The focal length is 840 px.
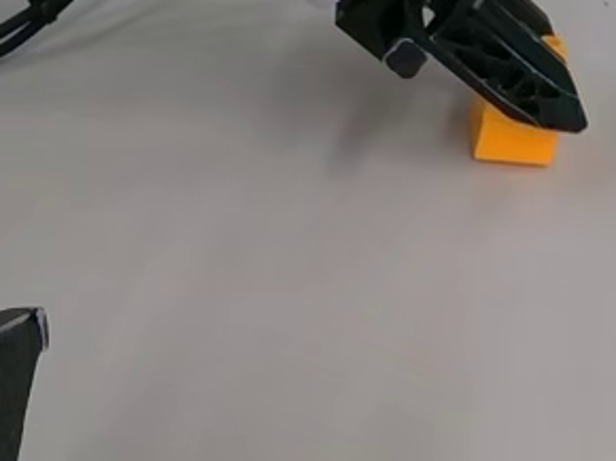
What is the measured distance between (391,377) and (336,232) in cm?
6.6

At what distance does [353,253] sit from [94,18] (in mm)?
186

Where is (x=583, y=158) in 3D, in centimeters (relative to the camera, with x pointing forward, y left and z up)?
(34.1, -11.0, 2.9)

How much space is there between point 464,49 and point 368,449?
0.466 feet

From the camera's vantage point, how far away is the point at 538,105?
31.0 centimetres

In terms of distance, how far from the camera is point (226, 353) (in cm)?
26.4

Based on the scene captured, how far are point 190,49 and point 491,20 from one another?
0.146 metres

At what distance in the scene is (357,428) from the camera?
24.7cm

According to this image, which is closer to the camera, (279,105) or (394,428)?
(394,428)

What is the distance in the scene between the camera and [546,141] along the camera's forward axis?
1.079 feet

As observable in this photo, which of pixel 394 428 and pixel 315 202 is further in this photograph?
pixel 315 202

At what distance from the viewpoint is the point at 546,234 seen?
0.308 meters

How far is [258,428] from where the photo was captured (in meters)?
0.245

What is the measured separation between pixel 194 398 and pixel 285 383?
0.028 meters

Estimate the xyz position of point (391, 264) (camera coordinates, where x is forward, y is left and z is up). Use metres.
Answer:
(0.295, -0.029, -0.012)

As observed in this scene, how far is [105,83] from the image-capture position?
36.3 centimetres

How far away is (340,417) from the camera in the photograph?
0.249 meters

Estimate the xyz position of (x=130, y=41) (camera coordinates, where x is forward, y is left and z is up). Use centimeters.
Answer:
(38.4, 8.0, 8.5)

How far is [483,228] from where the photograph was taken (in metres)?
0.309

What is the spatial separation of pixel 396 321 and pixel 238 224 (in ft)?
0.229
